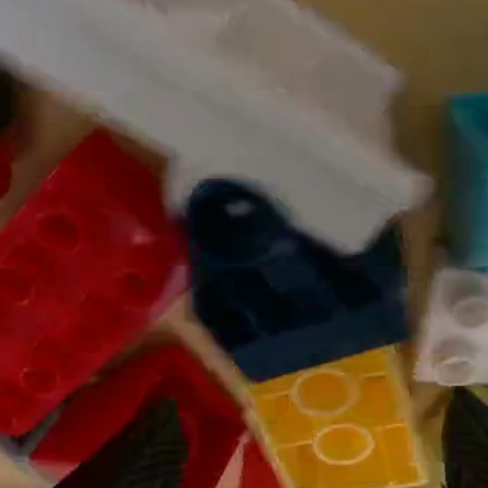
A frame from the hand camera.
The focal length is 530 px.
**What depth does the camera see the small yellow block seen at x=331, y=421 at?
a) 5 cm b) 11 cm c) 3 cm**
b) 11 cm

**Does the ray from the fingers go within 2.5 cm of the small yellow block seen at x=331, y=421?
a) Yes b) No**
a) Yes

